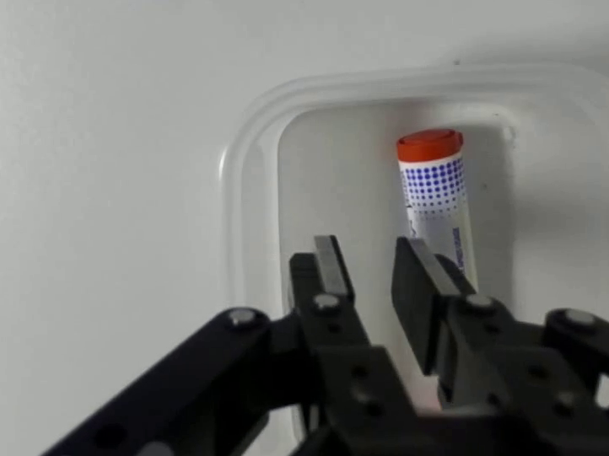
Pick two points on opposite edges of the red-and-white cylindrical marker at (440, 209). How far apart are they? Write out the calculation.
True size ~ 2.0 cm
Edge pixels: (406, 213), (468, 206)
Size in the image = sqrt((468 - 406)**2 + (213 - 206)**2) = 62 px
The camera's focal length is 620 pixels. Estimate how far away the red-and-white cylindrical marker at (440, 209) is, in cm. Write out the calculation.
Depth = focal length * true size / size in the image = 620 * 2.0 / 62 = 20.0 cm
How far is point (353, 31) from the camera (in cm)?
20.5
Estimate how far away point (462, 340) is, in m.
0.12
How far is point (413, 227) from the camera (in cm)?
20.8
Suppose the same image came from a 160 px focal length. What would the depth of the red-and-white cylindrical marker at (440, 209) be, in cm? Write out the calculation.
Depth = focal length * true size / size in the image = 160 * 2.0 / 62 = 5.2 cm
